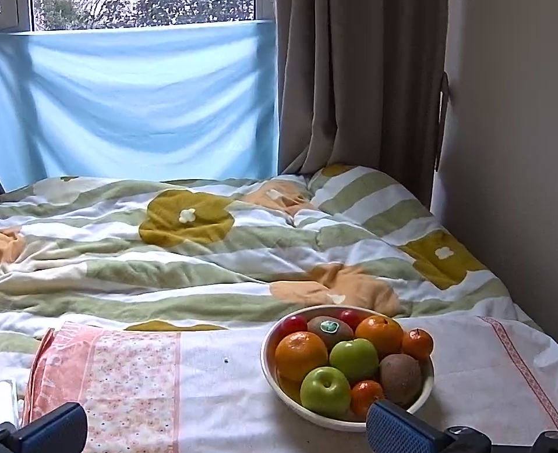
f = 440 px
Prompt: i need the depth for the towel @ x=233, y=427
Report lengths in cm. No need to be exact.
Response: 41 centimetres

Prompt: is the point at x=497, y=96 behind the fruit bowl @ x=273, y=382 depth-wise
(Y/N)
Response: Y

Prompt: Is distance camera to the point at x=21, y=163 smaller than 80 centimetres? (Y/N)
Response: N

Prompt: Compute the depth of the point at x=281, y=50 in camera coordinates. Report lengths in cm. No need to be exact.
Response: 141 centimetres

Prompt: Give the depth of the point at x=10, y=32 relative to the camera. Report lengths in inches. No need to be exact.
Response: 52 inches

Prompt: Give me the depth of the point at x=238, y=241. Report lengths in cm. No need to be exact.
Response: 106 centimetres

